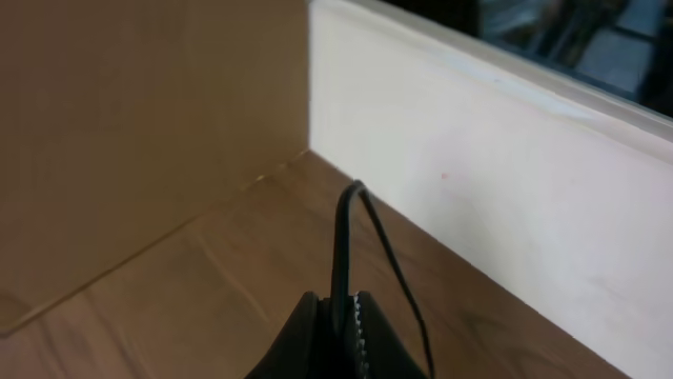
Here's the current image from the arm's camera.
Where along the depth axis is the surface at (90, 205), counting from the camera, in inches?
20.7 in, roughly.
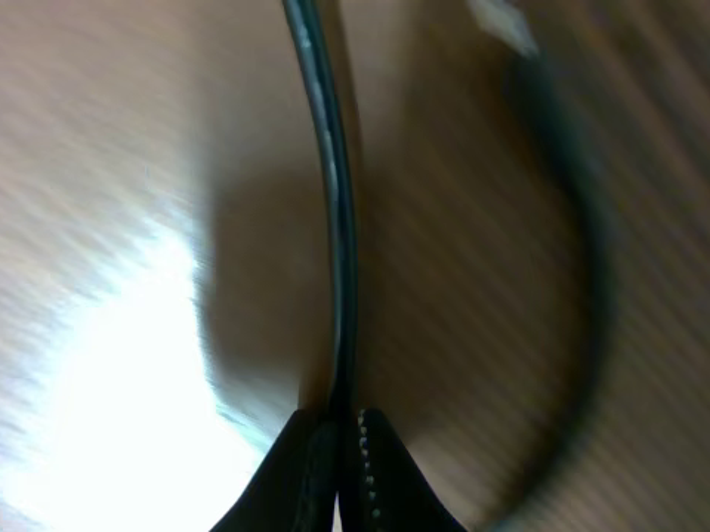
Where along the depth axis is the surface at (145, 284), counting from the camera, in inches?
3.4 in, roughly.
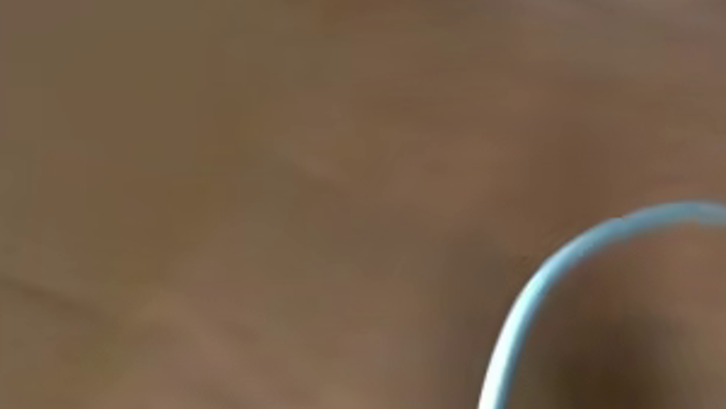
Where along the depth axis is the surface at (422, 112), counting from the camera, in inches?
30.6 in, roughly.
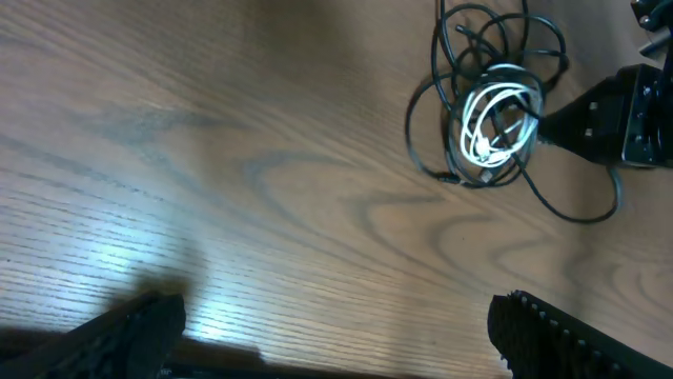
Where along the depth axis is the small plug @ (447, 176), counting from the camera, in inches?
14.6 in, roughly.
